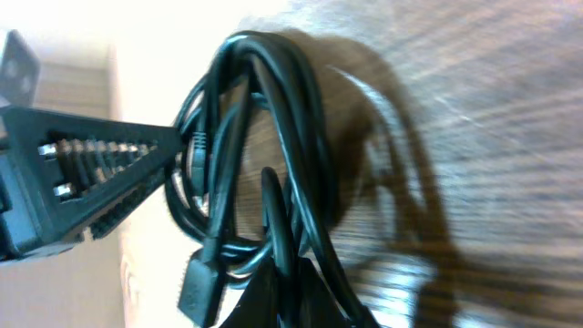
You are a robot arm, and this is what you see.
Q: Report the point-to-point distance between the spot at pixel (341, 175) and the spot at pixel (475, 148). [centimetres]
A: 4.9 cm
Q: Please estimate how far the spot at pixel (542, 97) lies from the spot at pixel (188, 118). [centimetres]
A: 16.2 cm
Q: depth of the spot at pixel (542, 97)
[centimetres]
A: 6.4 cm
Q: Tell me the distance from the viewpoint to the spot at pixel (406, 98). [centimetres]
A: 9.0 cm
